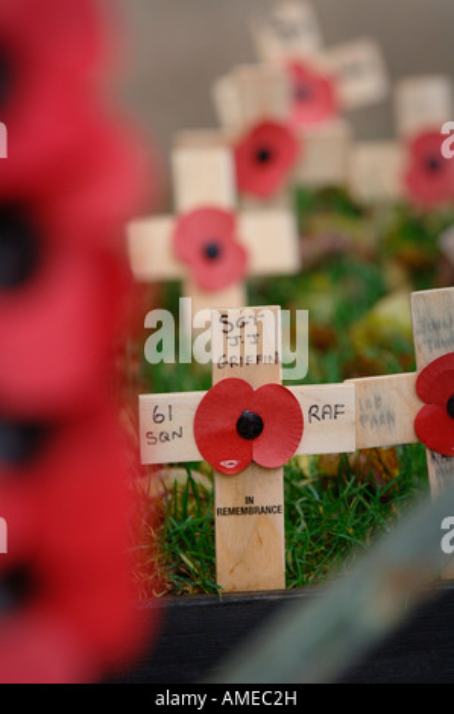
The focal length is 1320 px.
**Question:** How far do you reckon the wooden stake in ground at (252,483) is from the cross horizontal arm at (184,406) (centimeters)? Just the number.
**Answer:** 3.5

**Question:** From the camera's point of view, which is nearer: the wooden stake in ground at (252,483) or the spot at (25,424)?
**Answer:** spot at (25,424)

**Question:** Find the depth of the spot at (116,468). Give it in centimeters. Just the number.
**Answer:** 21.0

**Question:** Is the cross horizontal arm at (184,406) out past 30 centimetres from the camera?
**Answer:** Yes.

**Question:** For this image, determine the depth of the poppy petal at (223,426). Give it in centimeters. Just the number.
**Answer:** 43.0

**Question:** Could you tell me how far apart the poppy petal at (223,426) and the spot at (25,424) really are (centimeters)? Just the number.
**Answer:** 22.1

